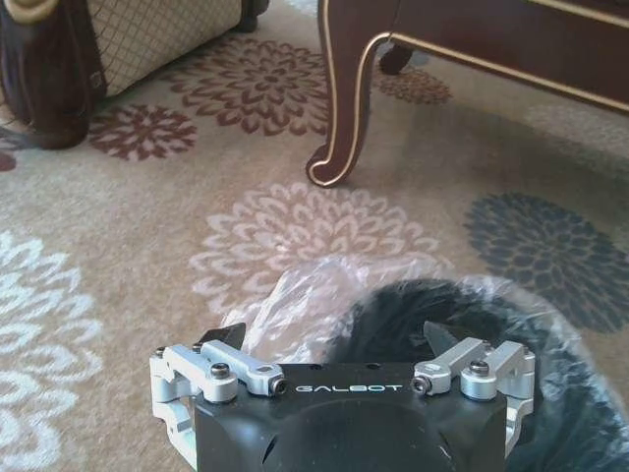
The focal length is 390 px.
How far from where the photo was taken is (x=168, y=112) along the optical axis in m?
0.886

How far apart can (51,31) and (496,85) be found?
1.345m

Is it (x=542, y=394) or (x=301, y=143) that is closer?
(x=542, y=394)

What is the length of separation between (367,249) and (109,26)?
645 millimetres

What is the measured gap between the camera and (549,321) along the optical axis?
0.305 metres

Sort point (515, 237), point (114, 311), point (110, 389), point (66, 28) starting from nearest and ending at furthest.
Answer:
point (110, 389)
point (114, 311)
point (66, 28)
point (515, 237)

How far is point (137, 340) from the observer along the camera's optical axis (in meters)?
0.506

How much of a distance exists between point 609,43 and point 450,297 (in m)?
0.444

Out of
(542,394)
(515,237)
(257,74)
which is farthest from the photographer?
(257,74)

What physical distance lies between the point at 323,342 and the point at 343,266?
0.205 feet

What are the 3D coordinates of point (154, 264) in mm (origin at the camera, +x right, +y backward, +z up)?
(-249, -595, -34)

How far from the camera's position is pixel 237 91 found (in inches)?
39.66

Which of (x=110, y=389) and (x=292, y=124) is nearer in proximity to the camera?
(x=110, y=389)

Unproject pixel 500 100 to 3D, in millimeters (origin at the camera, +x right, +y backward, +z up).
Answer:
(619, -1288, 474)

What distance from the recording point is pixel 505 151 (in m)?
1.043

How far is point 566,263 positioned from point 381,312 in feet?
2.135

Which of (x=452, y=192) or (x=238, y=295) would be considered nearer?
(x=238, y=295)

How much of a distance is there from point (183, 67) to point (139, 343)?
0.821 m

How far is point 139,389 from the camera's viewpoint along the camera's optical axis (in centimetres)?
46.6

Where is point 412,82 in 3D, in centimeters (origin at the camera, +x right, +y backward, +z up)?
(31.4, -125.7, 52.2)

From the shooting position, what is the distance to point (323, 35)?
2.018 feet

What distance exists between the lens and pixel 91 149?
750mm

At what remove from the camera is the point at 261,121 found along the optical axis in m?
0.932
